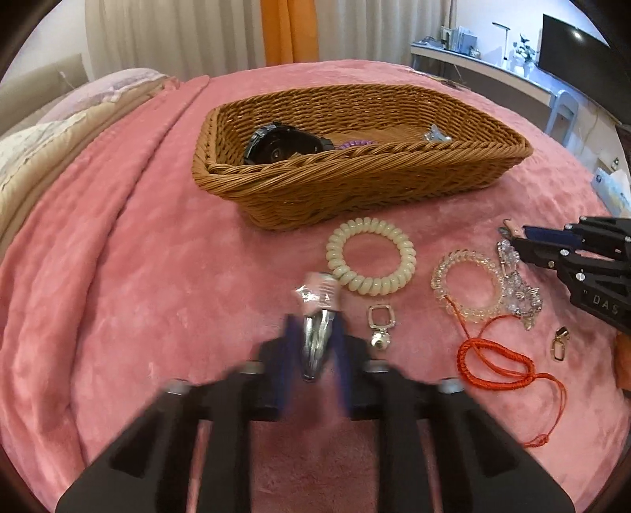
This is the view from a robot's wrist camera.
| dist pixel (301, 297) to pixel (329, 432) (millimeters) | 68 |
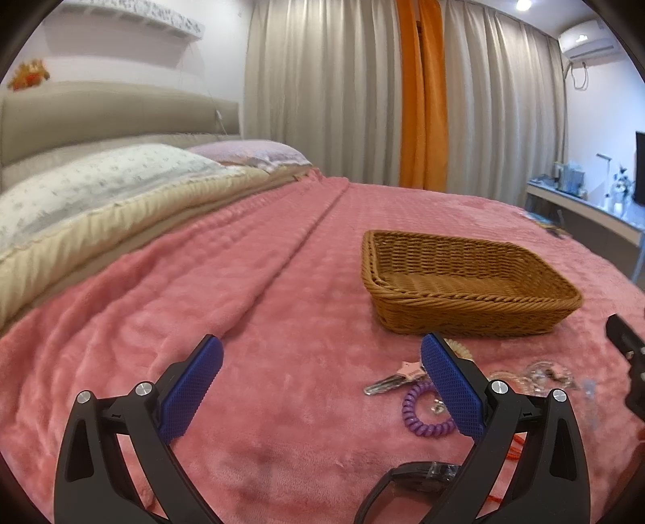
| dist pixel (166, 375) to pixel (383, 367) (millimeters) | 175 |
